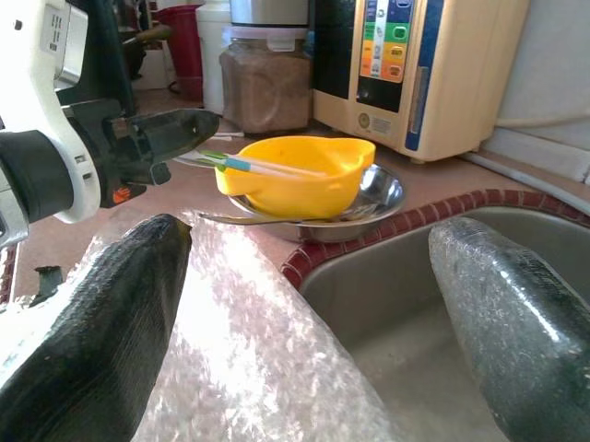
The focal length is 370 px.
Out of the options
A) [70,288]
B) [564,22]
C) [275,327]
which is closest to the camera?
[70,288]

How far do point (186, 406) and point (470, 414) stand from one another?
1.019ft

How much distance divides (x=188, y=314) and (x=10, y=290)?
15.7 cm

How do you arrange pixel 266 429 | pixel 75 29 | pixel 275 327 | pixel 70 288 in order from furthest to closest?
pixel 75 29, pixel 275 327, pixel 266 429, pixel 70 288

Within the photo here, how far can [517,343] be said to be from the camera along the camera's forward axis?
6.5cm

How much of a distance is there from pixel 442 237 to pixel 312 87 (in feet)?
1.642

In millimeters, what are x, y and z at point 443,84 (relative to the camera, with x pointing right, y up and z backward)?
(153, 135, -379)

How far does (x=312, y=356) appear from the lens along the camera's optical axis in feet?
0.508

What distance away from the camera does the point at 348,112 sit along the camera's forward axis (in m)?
0.496

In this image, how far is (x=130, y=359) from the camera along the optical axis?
0.062m

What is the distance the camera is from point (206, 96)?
659mm

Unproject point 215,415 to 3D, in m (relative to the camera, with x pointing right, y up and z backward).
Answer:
(-0.030, -0.075, -0.138)

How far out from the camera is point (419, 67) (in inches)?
15.22

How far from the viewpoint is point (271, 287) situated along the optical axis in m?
0.190

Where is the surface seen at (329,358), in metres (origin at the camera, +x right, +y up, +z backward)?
(0.015, -0.060, -0.155)

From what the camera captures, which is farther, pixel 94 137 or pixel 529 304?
pixel 94 137

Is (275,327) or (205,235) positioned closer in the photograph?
(275,327)

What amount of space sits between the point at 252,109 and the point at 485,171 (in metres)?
0.316

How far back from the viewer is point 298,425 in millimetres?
130

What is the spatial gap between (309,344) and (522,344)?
0.107m

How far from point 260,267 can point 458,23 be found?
0.314m

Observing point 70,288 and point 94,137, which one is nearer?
point 70,288

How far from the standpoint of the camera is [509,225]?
0.393m
